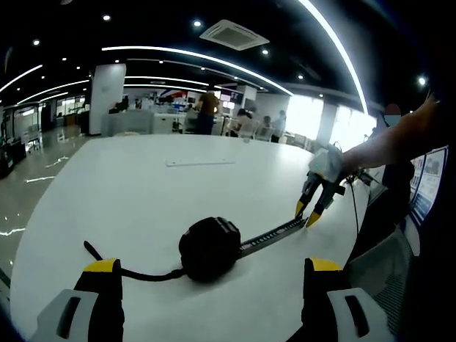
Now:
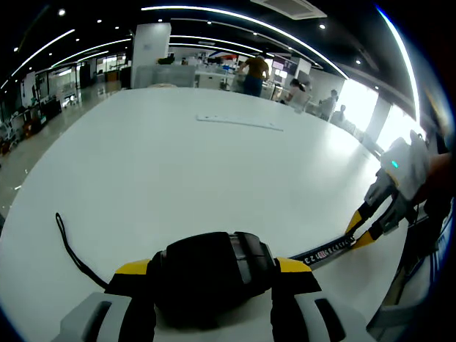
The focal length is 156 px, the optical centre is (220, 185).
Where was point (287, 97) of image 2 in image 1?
[236, 127]
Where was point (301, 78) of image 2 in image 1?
[248, 106]
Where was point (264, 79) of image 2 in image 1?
[214, 114]
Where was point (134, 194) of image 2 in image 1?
[143, 223]
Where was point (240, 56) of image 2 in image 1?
[189, 92]
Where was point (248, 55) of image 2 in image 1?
[196, 90]
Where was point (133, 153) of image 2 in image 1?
[130, 196]
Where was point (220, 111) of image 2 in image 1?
[182, 156]
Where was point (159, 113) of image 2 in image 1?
[135, 162]
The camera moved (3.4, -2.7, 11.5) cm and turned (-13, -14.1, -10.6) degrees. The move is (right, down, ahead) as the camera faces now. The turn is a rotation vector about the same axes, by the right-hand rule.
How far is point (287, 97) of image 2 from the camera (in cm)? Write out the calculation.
Match in image 1: (236, 127)
Lens distortion: too large to triangulate
Estimated depth ~ 252.6 cm
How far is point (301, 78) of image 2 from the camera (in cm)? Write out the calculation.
Match in image 1: (248, 106)
Lens distortion: too large to triangulate
Estimated depth ~ 355.2 cm
